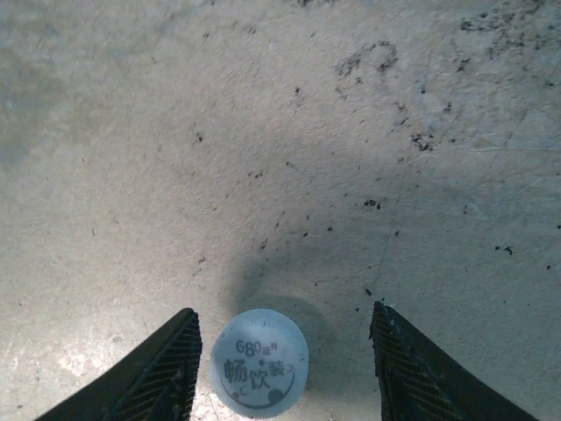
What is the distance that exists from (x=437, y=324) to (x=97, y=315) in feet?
0.367

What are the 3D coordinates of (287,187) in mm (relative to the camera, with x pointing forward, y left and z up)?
(114, -2, 7)

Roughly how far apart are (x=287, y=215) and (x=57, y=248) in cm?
8.0

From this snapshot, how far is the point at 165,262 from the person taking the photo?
4.52 inches

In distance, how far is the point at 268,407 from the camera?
9.4cm

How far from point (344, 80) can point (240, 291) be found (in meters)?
0.078

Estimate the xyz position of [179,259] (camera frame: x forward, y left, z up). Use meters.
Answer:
(0.115, 0.034, -0.017)

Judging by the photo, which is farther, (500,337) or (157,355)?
(500,337)

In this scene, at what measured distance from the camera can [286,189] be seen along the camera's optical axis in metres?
0.114

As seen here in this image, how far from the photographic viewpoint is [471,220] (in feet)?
0.358

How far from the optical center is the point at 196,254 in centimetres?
11.4

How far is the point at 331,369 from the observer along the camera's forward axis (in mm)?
109

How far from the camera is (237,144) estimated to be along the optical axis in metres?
0.116

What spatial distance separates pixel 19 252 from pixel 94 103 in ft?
0.190

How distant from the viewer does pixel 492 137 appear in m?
0.110
